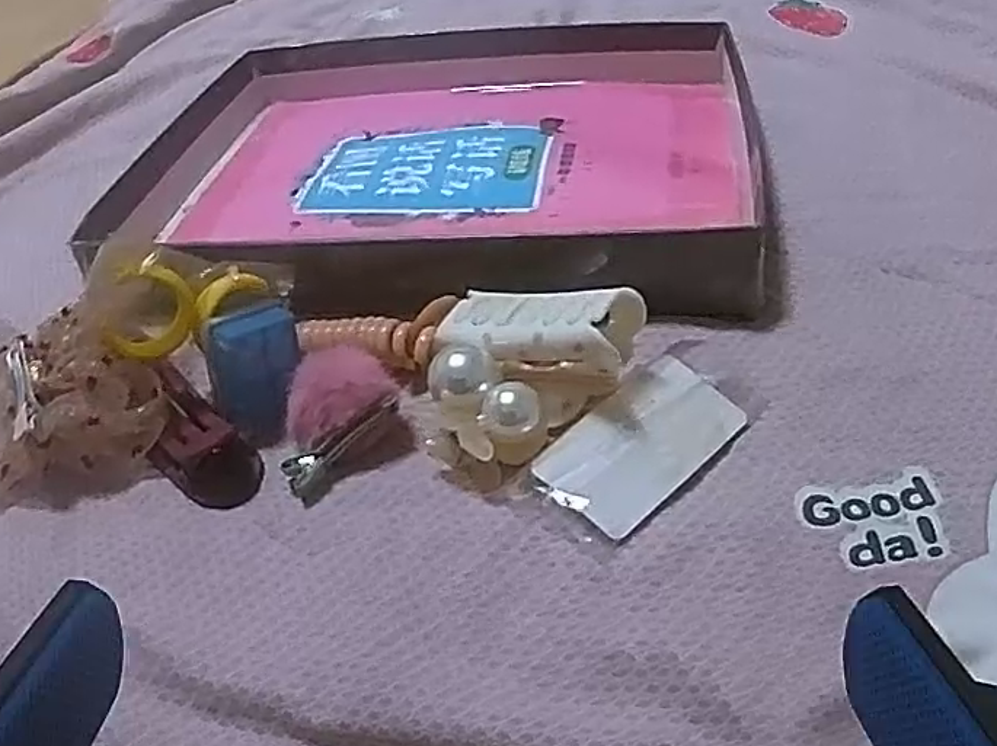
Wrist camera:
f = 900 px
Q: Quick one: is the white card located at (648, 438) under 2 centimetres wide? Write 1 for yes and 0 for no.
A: 0
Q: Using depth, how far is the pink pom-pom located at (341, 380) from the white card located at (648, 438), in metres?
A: 0.106 metres
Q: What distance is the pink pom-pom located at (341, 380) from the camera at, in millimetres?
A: 306 millimetres
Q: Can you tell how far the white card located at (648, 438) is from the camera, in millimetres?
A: 294 millimetres
